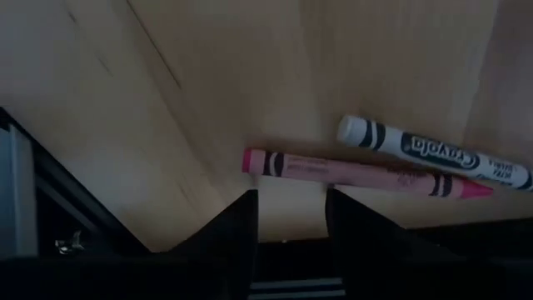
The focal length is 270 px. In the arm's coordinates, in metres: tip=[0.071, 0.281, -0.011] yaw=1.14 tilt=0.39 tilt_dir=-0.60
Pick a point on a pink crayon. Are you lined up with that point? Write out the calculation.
Pink crayon: at (357, 170)
Spot straight below the gripper: (295, 197)
Error right in the image: about 0.020 m
Error up in the image: about 0.021 m
Image right, in the arm's axes = (cos(yaw), sin(yaw)) = (cos(1.14), sin(1.14)) = (0.418, 0.909)
Image up, in the arm's axes = (-sin(yaw), cos(yaw)) = (-0.909, 0.418)
Move = error right * image right + error up * image up = 0.020 * (0.418, 0.909) + 0.021 * (-0.909, 0.418) = (-0.011, 0.027) m
Goal = tip + move = (0.071, 0.281) + (-0.011, 0.027) = (0.060, 0.308) m
Distance to move = sqrt((-0.011)^2 + 0.027^2) = 0.029 m
Lined up (within 0.02 m)? 0.029 >= 0.02, so no
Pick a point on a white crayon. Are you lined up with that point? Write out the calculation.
White crayon: at (434, 153)
Spot straight below the gripper: (295, 197)
Error right in the image: about 0.043 m
Error up in the image: about 0.029 m
Image right, in the arm's axes = (cos(yaw), sin(yaw)) = (cos(1.14), sin(1.14)) = (0.418, 0.909)
Image up, in the arm's axes = (-sin(yaw), cos(yaw)) = (-0.909, 0.418)
Move = error right * image right + error up * image up = 0.043 * (0.418, 0.909) + 0.029 * (-0.909, 0.418) = (-0.008, 0.051) m
Goal = tip + move = (0.071, 0.281) + (-0.008, 0.051) = (0.063, 0.332) m
Distance to move = sqrt((-0.008)^2 + 0.051^2) = 0.052 m
Lined up (within 0.02 m)? 0.052 >= 0.02, so no
